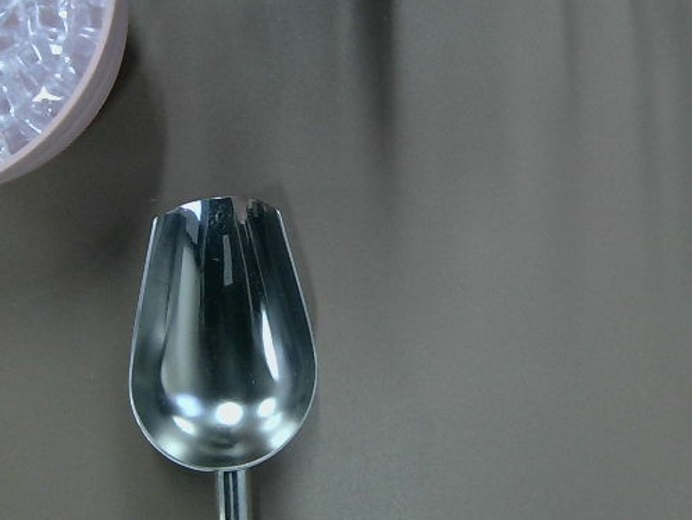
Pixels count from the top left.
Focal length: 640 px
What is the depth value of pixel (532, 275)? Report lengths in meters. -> 0.382 meters.
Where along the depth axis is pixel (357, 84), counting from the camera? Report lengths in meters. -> 0.381 meters.
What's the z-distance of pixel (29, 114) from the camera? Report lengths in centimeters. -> 31.3 centimeters.
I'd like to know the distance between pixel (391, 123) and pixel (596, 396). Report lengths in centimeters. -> 20.4 centimeters.
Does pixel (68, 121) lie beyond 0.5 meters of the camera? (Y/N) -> N.
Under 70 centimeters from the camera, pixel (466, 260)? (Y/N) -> Y.
